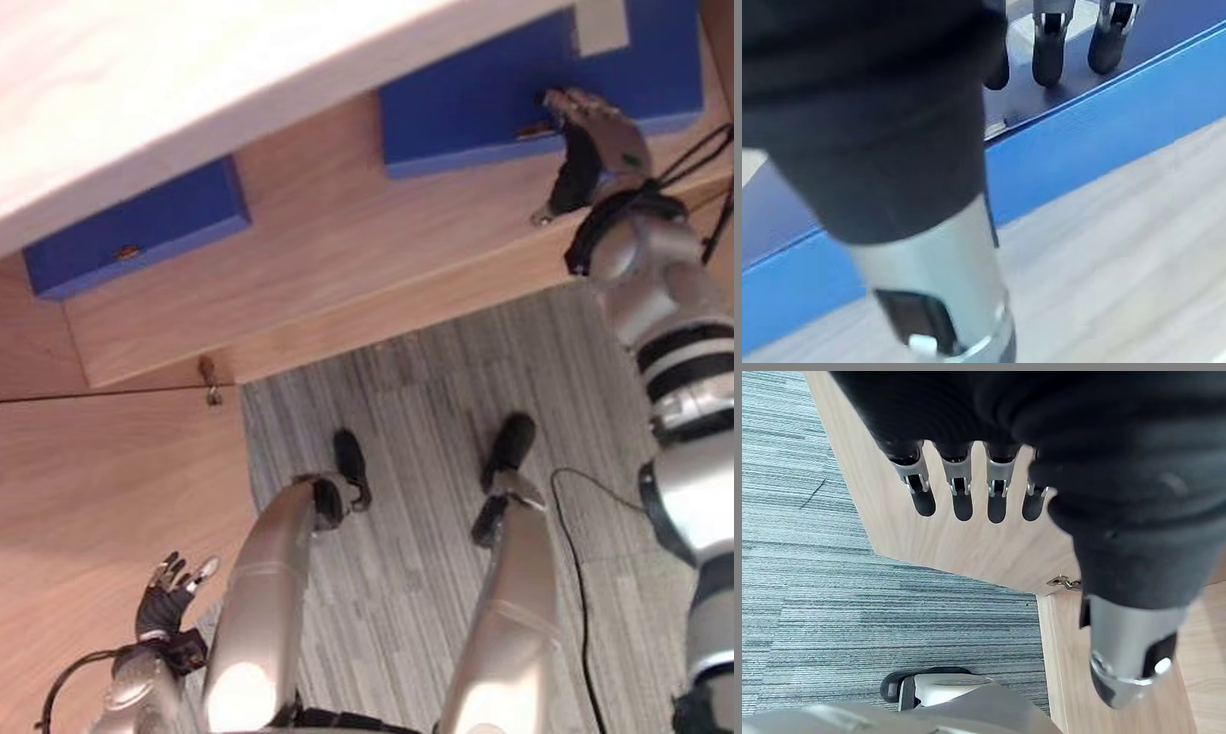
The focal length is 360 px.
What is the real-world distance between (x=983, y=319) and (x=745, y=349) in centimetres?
16.8

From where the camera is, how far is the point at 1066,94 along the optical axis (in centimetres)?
16.7

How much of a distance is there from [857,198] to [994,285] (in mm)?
33

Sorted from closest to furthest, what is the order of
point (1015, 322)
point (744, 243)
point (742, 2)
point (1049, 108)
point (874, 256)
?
point (742, 2)
point (874, 256)
point (1015, 322)
point (1049, 108)
point (744, 243)

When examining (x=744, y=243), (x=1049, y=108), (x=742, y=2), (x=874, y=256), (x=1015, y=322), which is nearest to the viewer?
(x=742, y=2)

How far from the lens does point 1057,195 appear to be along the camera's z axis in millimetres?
179

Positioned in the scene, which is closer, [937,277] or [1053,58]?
[937,277]

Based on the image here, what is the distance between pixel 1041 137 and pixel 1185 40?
0.08m

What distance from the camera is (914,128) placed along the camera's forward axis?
0.163ft

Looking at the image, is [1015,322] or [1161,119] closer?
[1015,322]

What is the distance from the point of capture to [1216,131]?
0.535 feet

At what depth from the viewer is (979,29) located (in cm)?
5.2

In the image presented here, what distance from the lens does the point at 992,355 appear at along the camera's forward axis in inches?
3.10

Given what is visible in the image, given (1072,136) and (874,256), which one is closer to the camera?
(874,256)

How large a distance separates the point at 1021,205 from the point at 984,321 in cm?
10.5

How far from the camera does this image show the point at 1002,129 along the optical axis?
0.16m

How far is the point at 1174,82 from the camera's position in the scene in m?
0.16

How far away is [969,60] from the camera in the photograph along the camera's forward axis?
0.05 metres

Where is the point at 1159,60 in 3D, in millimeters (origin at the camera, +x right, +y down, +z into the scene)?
(77, -54, 155)

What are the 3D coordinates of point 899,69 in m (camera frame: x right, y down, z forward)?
(-0.011, -0.014, 0.046)

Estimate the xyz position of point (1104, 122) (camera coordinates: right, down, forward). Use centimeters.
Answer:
(5.6, -2.8, 16.6)

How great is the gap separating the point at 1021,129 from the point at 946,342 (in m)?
0.11
